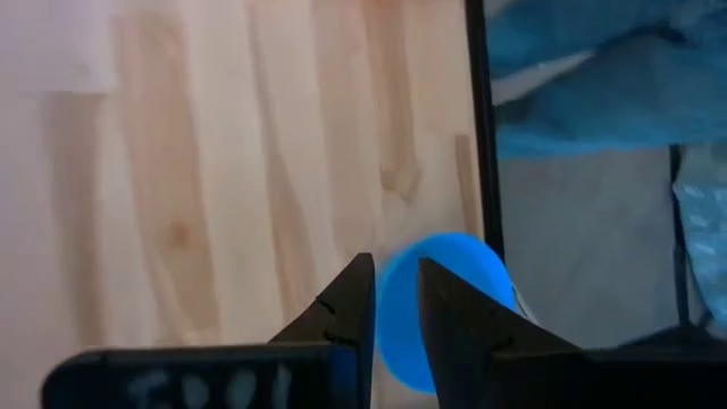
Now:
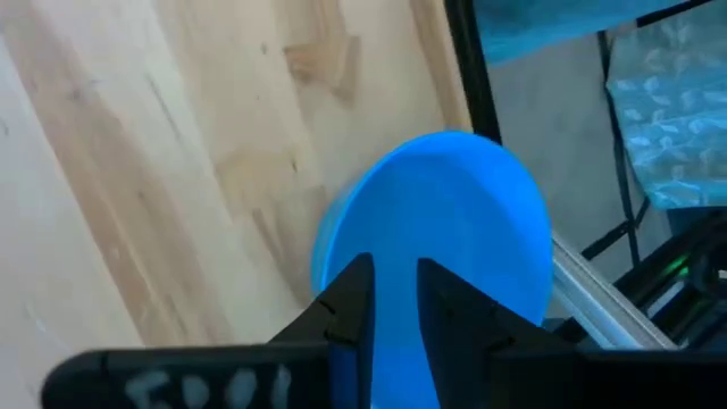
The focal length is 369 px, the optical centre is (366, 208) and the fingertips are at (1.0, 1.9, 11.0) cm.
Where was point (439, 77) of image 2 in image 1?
[466, 197]
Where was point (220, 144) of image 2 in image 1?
[338, 216]
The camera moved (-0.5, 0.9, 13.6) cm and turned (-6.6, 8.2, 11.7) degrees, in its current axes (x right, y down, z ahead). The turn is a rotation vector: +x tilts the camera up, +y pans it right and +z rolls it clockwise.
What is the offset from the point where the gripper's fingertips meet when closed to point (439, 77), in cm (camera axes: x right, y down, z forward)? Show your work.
Same point in image 1: (466, 197)
Lens distortion: small
Corrected for the turn = (466, 197) rotated by (6.6, -8.2, -11.7) degrees = (404, 141)
Disparity in y = 141 - 77 = 64 px
Pixels from centre = 141 - 208 = -67 px
Depth = (focal length · move down - pixels from centre · move ahead) / disparity = (369 · 0.9 - (-67) · 13.6) / 64 = (332.1 - (-911.2)) / 64 = 1243.3 / 64 = 19.4 cm
Right of the camera = (x - centre x) · depth / focal length = (439 - 366) · 19.4 / 369 = 3.8 cm
Down from the camera = (y - centre y) · depth / focal length = (77 - 208) · 19.4 / 369 = -6.9 cm
Offset = (right, down, depth) - fingertips = (3.8, -6.9, 19.4) - (1.0, 1.9, 11.0) = (2.8, -8.8, 8.4) cm
Would the fingertips close on that exact spot? no
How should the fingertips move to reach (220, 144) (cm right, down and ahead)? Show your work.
Same point in image 1: (338, 216)
Lens distortion: small
Corrected for the turn = (338, 216) rotated by (6.6, -8.2, -11.7) degrees = (282, 184)
Disparity in x = 282 - 220 = 62 px
Pixels from centre = 282 - 366 = -84 px
Depth = (focal length · move right - pixels from centre · move ahead) / disparity = (369 · (-0.5) - (-84) · 13.6) / 62 = (-184.5 - (-1142.4)) / 62 = 957.9 / 62 = 15.4 cm
Right of the camera = (x - centre x) · depth / focal length = (220 - 366) · 15.4 / 369 = -6.1 cm
Down from the camera = (y - centre y) · depth / focal length = (144 - 208) · 15.4 / 369 = -2.7 cm
Offset = (right, down, depth) - fingertips = (-6.1, -2.7, 15.4) - (1.0, 1.9, 11.0) = (-7.1, -4.6, 4.4) cm
Would the fingertips close on that exact spot? no
